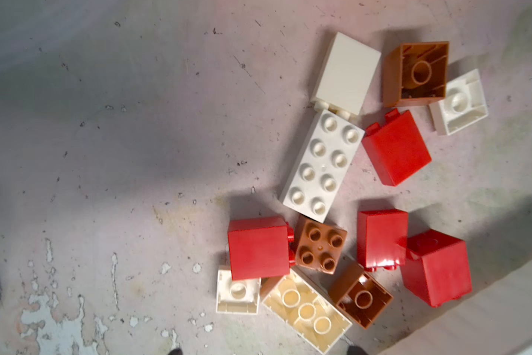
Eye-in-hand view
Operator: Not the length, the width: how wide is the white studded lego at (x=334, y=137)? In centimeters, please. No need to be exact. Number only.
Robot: 3
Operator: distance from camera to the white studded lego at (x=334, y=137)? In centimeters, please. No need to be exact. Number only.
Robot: 17
